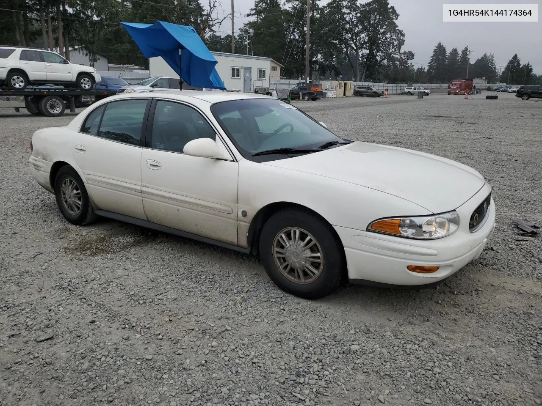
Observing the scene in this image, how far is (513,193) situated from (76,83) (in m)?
18.8

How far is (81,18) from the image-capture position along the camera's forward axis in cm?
4388

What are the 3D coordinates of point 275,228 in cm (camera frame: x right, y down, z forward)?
(3, 19, 334)

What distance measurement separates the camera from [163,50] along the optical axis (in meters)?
7.22

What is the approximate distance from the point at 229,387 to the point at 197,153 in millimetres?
1823

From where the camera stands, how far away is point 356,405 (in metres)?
2.30

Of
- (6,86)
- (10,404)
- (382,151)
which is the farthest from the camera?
(6,86)

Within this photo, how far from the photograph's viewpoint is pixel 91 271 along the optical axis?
3.83 metres

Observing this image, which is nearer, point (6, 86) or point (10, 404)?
point (10, 404)

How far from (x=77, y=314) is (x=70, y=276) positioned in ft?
2.23

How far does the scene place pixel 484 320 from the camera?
3.06 meters

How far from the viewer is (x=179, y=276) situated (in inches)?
148

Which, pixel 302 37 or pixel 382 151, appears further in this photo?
pixel 302 37

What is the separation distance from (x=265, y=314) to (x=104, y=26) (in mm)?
52040

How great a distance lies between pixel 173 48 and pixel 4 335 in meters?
5.40

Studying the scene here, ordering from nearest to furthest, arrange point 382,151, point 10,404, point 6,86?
1. point 10,404
2. point 382,151
3. point 6,86

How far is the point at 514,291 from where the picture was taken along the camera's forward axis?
3.46m

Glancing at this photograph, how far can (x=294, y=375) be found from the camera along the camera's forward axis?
253 centimetres

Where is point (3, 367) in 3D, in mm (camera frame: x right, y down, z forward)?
(-1557, 958, 2574)

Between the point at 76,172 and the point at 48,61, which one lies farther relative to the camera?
the point at 48,61

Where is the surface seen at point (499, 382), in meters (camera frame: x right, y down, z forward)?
(1.26, 0.99, 2.43)

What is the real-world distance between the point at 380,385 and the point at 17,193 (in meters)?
5.87

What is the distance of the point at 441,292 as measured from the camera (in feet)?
11.4
